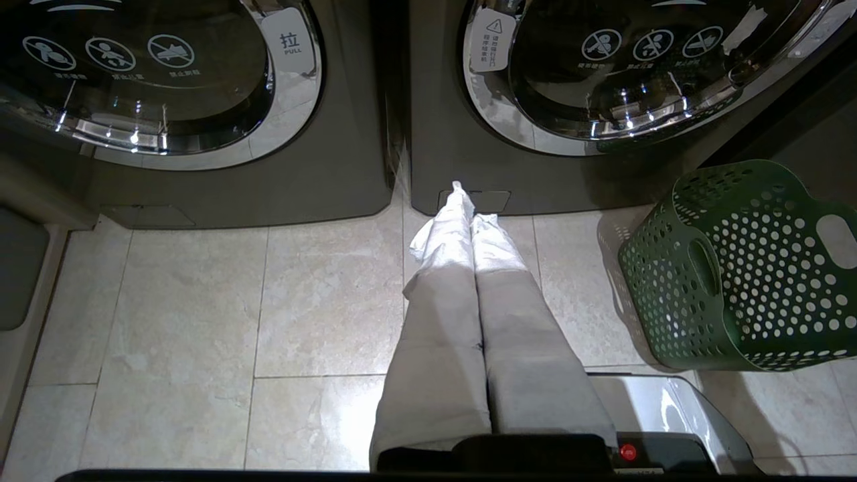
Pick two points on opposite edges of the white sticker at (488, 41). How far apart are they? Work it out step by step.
Actual size ≈ 5.6 cm
Edges: (471, 38), (510, 46)
Apparent size = sqrt((510 - 471)^2 + (46 - 38)^2) = 40 px
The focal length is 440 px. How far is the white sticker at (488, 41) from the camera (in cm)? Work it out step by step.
Distance = focal length * actual size / apparent size = 440 * 5.6 / 40 = 61.6 cm
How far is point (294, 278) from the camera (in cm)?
107.4
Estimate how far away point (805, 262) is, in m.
0.847
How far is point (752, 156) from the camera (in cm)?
94.8
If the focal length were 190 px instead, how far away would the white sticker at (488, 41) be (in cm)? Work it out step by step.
Distance = focal length * actual size / apparent size = 190 * 5.6 / 40 = 26.6 cm
